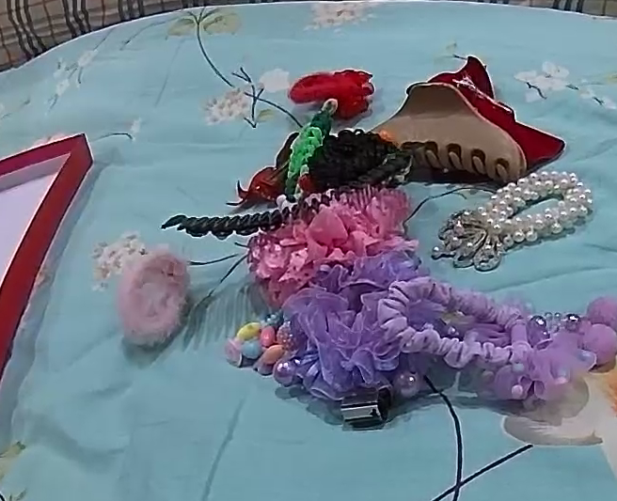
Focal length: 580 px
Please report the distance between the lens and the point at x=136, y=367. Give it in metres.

0.304 m from the camera.

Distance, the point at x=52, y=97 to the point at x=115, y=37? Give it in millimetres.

Estimated: 91 mm.

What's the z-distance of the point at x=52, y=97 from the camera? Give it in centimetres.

57.4 cm from the camera.

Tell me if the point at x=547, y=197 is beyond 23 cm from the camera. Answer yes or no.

yes

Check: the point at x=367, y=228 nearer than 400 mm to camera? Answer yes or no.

yes

